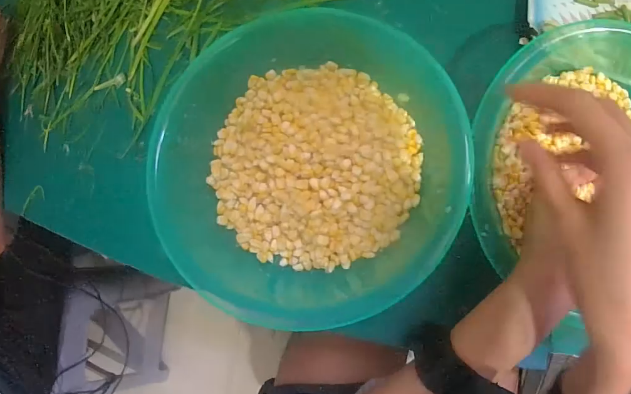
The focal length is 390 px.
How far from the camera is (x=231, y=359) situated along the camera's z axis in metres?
0.997

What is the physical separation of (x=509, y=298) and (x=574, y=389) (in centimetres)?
7.6

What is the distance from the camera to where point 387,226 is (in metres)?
0.302

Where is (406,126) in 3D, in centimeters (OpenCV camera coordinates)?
(7.2, -5.7, 29.9)

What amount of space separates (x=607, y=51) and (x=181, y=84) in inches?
16.80

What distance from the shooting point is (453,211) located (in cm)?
23.7

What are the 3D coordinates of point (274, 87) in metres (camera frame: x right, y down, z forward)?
(-0.038, -0.095, 0.326)

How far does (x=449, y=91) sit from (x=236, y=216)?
19.6 cm

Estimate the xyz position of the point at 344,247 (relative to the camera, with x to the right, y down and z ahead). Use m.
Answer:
(0.023, 0.040, 0.305)

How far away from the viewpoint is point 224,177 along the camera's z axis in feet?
1.063

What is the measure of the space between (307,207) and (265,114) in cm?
8.7

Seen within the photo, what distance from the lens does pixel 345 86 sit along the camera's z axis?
1.025ft

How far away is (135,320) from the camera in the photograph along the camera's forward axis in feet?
3.530

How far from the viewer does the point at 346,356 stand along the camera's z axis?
0.412 m

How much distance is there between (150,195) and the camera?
269 millimetres

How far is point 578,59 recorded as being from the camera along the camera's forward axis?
1.008ft
